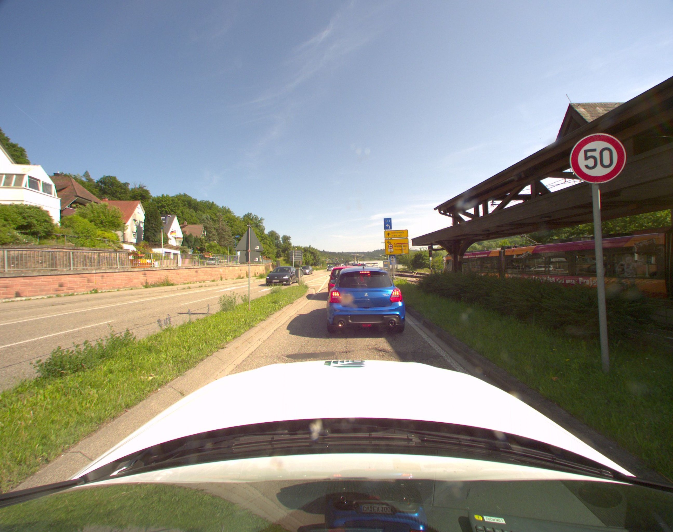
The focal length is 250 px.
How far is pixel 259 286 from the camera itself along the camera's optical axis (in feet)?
64.6

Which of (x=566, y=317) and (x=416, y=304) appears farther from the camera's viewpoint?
(x=416, y=304)

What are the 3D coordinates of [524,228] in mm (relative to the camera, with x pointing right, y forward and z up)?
(6655, 9146, 1291)

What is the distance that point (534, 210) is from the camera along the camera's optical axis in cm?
609

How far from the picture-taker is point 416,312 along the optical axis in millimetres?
7282

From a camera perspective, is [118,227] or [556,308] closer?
[556,308]

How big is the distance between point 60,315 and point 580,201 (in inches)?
595

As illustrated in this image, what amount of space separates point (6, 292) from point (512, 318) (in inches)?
754

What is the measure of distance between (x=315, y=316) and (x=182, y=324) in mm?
3468

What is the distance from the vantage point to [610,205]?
5.57 metres

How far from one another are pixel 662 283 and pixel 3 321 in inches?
968

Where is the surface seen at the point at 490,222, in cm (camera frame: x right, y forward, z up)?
(457, 772, 127)

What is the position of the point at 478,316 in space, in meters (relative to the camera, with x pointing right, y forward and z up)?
(3.37, 6.18, -1.25)

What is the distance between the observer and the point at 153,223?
51.3m

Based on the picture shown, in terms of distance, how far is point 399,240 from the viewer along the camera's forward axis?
19209 millimetres

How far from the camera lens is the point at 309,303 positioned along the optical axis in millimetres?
10112

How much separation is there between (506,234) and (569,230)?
97.2 feet

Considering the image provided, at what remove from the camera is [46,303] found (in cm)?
1025

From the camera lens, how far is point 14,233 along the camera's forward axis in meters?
16.0

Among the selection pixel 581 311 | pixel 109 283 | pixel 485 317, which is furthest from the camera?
pixel 109 283

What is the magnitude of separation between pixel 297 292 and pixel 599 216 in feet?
35.8

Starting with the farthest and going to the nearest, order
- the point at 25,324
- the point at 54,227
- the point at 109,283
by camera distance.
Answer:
the point at 54,227 → the point at 109,283 → the point at 25,324

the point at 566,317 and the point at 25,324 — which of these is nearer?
the point at 566,317
